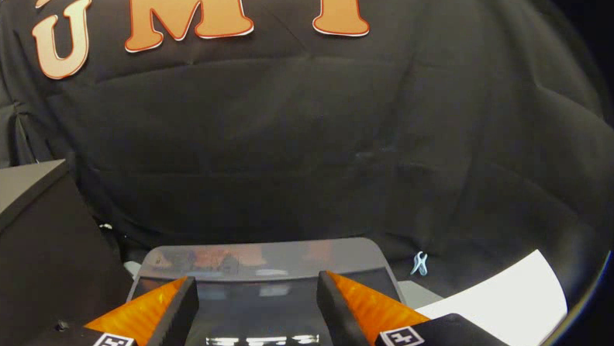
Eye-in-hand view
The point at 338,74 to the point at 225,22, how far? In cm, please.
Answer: 35.2 cm
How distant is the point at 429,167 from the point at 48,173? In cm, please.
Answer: 101.7 cm
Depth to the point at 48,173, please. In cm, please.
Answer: 16.0 cm
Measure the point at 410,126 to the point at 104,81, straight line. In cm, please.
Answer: 99.4 cm
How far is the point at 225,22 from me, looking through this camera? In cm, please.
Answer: 52.2 cm
